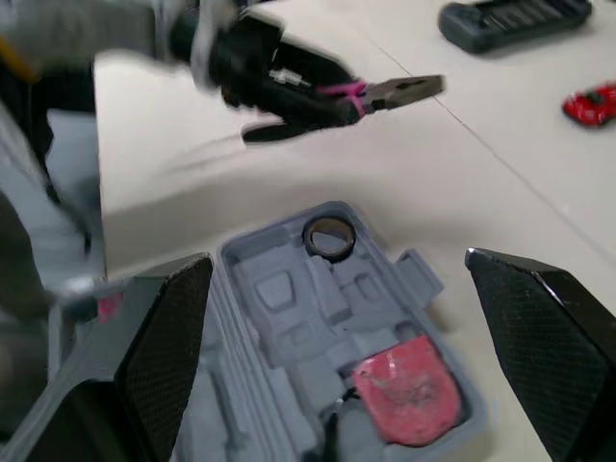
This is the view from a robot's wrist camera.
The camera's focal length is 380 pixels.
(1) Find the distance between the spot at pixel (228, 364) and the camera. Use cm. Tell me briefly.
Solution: It's about 25.4 centimetres away.
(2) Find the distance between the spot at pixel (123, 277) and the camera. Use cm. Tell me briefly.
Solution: It's about 32.2 centimetres away.
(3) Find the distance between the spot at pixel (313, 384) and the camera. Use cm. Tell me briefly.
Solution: It's about 25.2 centimetres away.
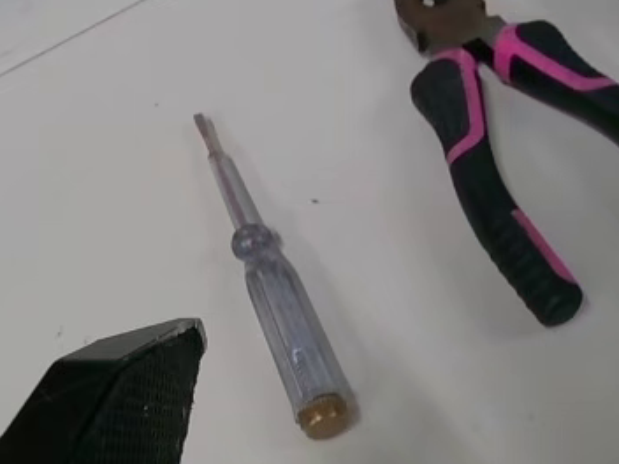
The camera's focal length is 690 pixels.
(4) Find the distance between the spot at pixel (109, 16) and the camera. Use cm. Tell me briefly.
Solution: It's about 31.6 centimetres away.
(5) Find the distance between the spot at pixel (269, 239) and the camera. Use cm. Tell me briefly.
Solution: It's about 21.3 centimetres away.
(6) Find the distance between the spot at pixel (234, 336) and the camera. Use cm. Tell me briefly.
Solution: It's about 19.9 centimetres away.
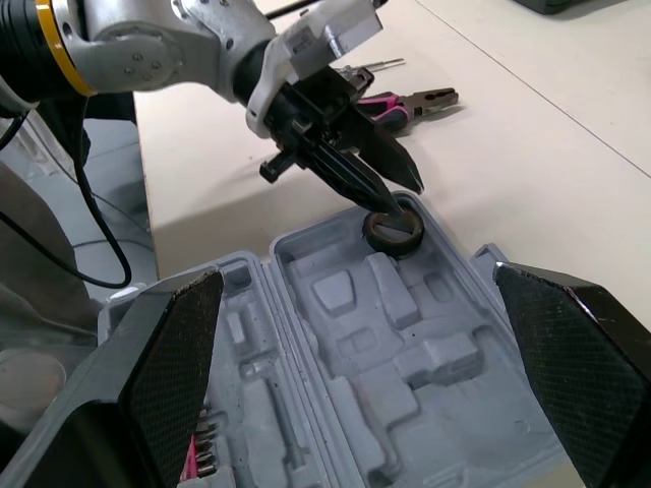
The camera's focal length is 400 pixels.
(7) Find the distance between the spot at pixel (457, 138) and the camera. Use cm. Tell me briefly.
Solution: It's about 36.9 centimetres away.
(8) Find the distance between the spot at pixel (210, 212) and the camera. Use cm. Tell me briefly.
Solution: It's about 35.6 centimetres away.
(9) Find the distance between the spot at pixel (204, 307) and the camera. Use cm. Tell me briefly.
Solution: It's about 9.0 centimetres away.
